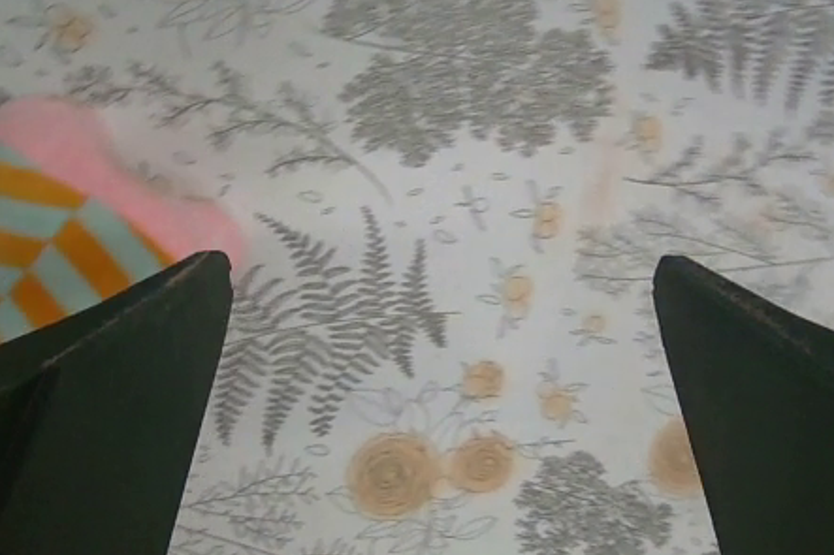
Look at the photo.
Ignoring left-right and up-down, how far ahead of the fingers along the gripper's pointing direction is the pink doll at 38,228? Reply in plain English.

Moving straight along its axis, the tool tip reaches the level of the pink doll at 38,228 after 6.2 cm.

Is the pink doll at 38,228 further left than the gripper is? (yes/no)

Yes.

